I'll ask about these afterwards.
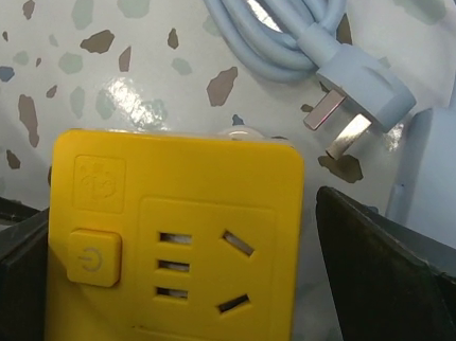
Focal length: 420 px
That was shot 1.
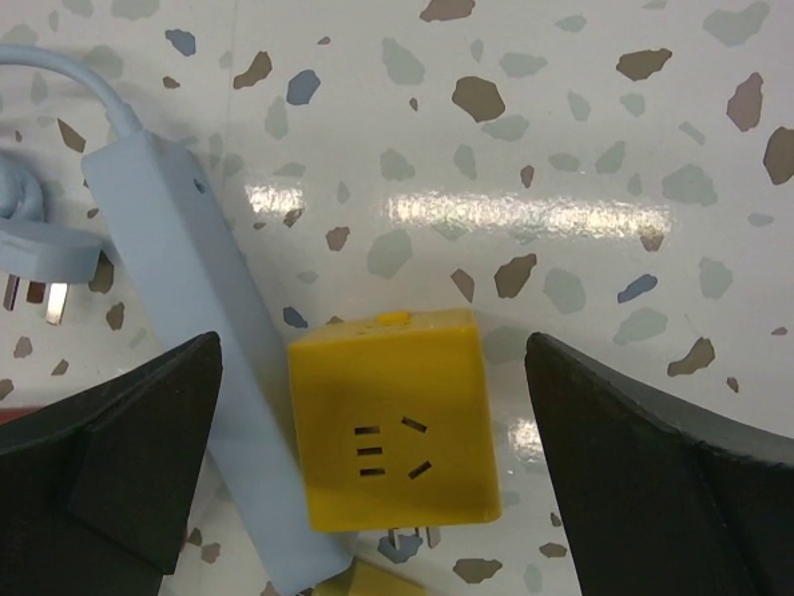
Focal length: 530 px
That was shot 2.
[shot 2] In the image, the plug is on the left.
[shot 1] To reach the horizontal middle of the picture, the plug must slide left.
